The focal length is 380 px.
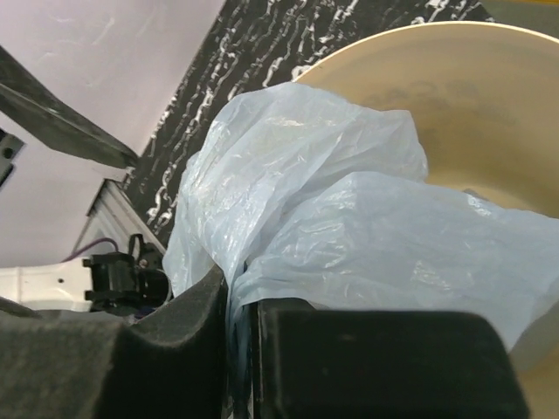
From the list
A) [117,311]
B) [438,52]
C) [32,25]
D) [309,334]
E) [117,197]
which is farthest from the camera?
[117,197]

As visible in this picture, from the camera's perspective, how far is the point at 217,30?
699mm

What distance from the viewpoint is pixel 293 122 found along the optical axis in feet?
0.498

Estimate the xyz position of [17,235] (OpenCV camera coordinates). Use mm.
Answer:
(-530, 52, 737)

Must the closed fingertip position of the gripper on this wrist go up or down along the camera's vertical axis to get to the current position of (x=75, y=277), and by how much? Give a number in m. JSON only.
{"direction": "down", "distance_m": 0.071}

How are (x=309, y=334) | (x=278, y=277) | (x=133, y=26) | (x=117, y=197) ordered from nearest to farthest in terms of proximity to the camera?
(x=309, y=334) → (x=278, y=277) → (x=133, y=26) → (x=117, y=197)

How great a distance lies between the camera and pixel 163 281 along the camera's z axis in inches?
23.42

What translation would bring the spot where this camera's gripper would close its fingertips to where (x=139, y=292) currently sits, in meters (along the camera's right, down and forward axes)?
(-0.188, 0.101, 0.387)

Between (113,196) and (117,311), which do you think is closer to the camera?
(117,311)

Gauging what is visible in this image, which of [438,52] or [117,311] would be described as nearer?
[438,52]

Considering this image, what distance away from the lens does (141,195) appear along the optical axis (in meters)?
0.729

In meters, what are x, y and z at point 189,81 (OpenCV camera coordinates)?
(-0.171, -0.244, 0.715)

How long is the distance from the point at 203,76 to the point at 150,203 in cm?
25.7

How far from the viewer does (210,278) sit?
11.0 centimetres

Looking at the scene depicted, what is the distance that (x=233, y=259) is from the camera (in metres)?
0.115

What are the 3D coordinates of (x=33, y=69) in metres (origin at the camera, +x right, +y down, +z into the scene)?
(-0.410, -0.234, 0.609)

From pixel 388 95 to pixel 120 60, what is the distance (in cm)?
59.9

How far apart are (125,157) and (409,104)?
0.208 meters

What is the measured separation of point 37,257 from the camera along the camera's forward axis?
788 mm

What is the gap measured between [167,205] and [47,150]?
25.8cm

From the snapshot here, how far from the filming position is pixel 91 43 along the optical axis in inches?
25.42

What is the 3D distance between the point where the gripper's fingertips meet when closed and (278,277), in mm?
48

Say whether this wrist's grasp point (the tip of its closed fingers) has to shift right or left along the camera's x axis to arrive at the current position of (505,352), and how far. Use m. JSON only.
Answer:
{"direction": "right", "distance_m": 0.034}

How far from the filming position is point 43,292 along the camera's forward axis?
0.464 metres

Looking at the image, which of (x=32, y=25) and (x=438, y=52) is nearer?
(x=438, y=52)

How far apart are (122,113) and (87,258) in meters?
0.360
